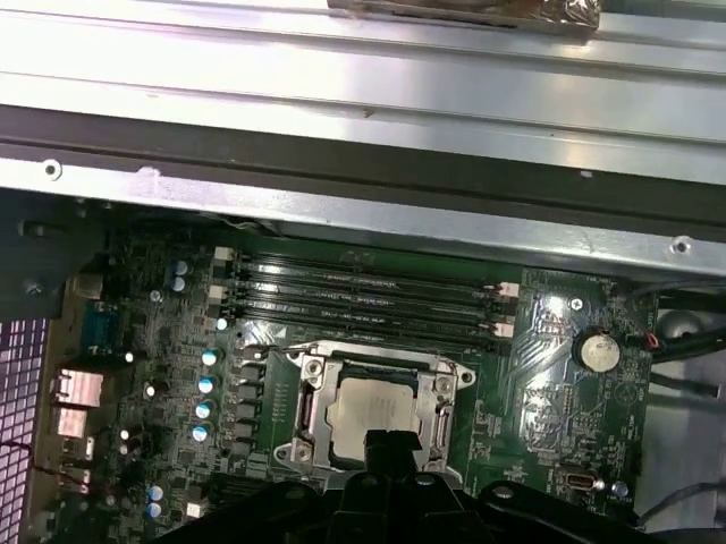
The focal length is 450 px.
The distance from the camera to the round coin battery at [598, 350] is 0.235 m.
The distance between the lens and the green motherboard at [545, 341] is 0.243 m.
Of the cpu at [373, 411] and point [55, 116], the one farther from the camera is the cpu at [373, 411].
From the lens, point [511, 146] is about 0.272 m away.
